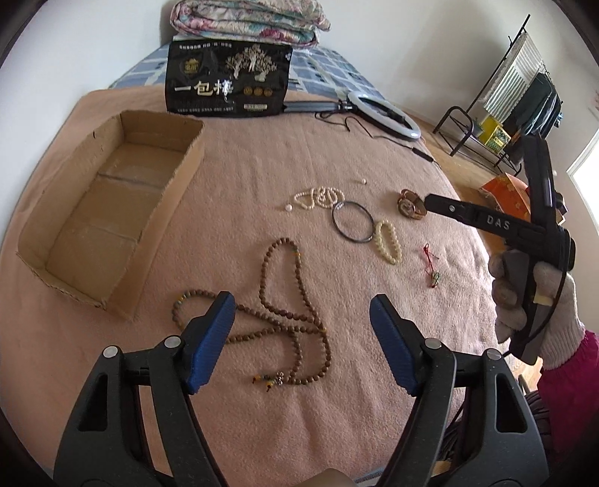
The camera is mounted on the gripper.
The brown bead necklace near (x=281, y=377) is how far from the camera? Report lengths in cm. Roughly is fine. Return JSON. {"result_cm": 19}
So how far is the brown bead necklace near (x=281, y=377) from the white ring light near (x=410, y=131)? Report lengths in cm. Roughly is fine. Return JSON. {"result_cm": 65}
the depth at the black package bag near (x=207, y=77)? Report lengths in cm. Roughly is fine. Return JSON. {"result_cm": 32}
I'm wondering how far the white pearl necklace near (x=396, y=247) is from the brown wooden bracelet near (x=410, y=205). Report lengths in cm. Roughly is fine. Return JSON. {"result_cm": 9}
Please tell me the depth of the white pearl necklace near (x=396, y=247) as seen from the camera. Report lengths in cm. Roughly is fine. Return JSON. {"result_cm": 33}
